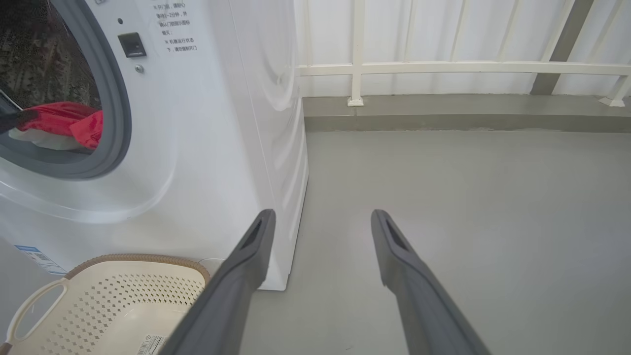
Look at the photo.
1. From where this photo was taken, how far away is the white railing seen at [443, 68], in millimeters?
Looks like 1015 mm.
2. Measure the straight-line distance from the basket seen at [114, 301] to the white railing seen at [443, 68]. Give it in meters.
1.342 m
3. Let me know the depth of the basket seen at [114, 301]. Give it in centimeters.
About 48.9 cm.
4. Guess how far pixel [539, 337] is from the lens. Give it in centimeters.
Close to 41.8 cm.
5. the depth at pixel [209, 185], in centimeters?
Looks like 32.5 cm.
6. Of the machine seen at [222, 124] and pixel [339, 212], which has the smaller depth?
The machine seen at [222, 124] sits closer.
